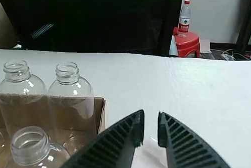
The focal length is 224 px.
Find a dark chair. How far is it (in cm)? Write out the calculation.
Location: (93, 7)
Edge pixels: (3, 8), (179, 8)
Apparent size = 179 - 3 = 176 px
True size: about 45.7 cm
Depth = focal length * true size / apparent size = 224 * 45.7 / 176 = 58.2 cm
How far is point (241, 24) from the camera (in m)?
2.260
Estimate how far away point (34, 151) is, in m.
0.138
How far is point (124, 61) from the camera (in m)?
0.460
